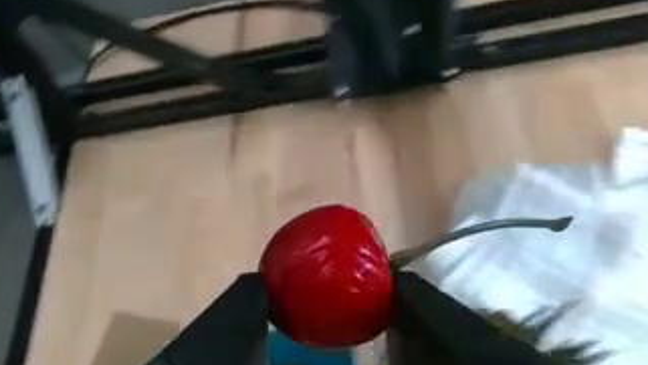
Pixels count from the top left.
<question>Which way does the red cherry at 326,259 need to move relative to the camera to reach the thin stem at 554,224, farther or closer?</question>
<answer>farther</answer>
<question>Is the red cherry at 326,259 more than 0.8 cm wide?</question>
<answer>Yep</answer>
<question>Does the red cherry at 326,259 appear to the left or to the right of the thin stem at 554,224 in the frame?</question>
<answer>left</answer>
